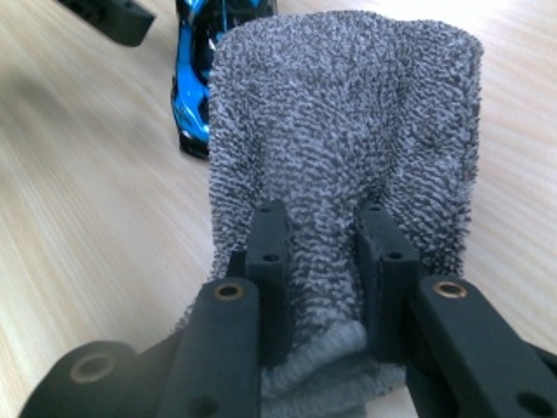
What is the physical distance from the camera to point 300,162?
0.302 ft

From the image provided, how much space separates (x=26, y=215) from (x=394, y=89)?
0.193m

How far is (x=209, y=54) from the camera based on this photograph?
0.216 m

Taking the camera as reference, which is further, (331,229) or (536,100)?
(536,100)

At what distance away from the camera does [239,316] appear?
0.057 metres

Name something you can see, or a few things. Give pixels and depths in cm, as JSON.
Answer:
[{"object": "car", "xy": [197, 70], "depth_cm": 21.1}, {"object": "cloth", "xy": [342, 131], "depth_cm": 9.2}]

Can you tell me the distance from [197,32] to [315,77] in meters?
0.160

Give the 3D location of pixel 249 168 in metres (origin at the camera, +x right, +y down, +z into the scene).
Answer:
(-0.007, -0.011, 0.099)

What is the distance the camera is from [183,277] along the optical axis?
17.2 cm

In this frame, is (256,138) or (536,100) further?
(536,100)

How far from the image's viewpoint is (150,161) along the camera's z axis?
0.691 feet

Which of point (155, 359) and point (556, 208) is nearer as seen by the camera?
point (155, 359)

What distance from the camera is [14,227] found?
19.4cm

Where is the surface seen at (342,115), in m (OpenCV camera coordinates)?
(0.016, -0.023, 0.093)

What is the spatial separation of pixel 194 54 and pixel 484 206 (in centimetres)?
17.6

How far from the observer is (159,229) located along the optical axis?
187 millimetres

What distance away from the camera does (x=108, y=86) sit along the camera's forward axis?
248 mm

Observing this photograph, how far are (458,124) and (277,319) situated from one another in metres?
0.064
